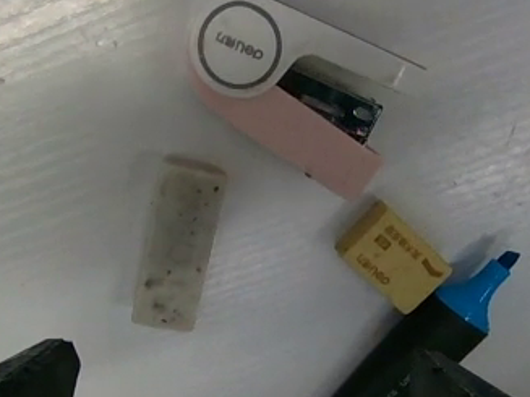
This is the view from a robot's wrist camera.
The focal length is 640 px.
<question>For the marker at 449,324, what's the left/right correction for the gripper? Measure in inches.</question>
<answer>The TCP must translate sideways to align with the marker at 449,324, by 2.7 in to the right.</answer>
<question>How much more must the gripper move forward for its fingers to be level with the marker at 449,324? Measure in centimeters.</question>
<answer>In the pointing direction, the distance still to close between the jaws and the marker at 449,324 is 4.5 cm.</answer>
